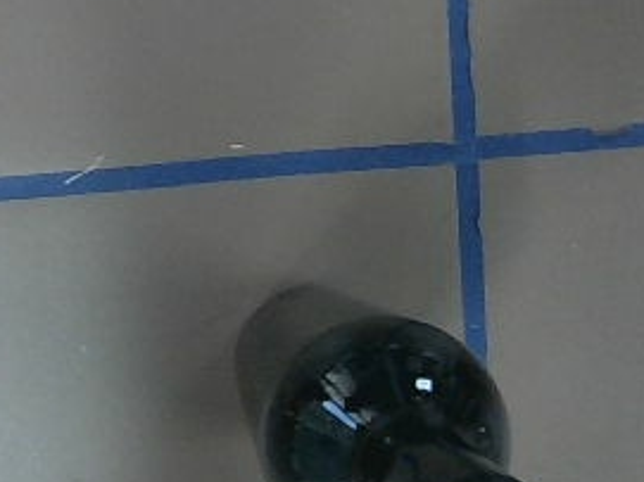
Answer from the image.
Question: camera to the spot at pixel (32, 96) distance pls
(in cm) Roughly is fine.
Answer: 44 centimeters.

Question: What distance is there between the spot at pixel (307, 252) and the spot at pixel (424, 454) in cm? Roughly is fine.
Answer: 21 centimeters.

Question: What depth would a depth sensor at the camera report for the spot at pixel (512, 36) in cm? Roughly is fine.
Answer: 47 centimeters.

